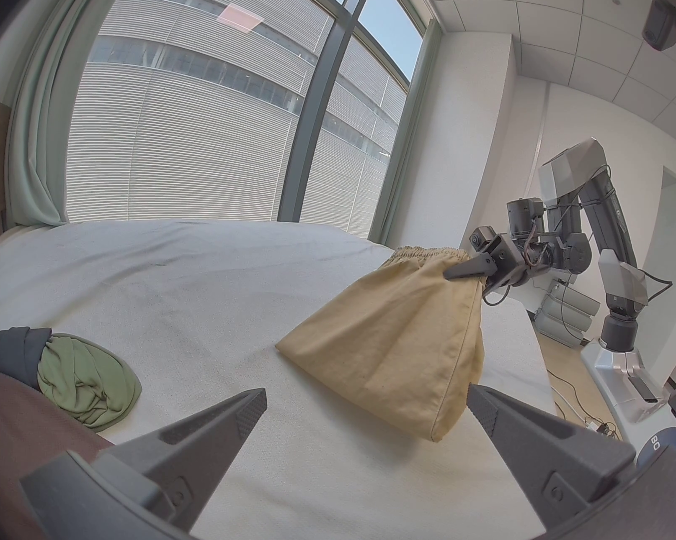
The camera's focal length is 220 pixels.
Next: the spot at (442,99) or the spot at (272,303), which is closer to the camera?
The spot at (272,303)

Which is further into the scene, the spot at (390,190) or the spot at (393,333)?
The spot at (390,190)

The spot at (406,156) further away than the spot at (261,175)? Write 1 for yes and 0 for no.
1

